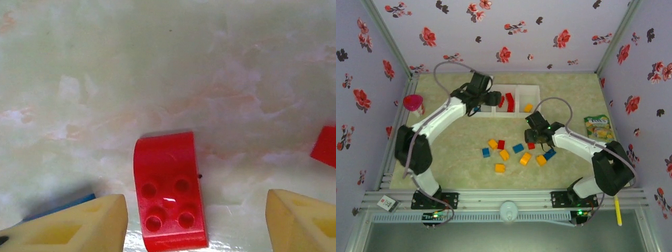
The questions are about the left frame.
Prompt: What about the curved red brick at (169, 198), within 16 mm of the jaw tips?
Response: nope

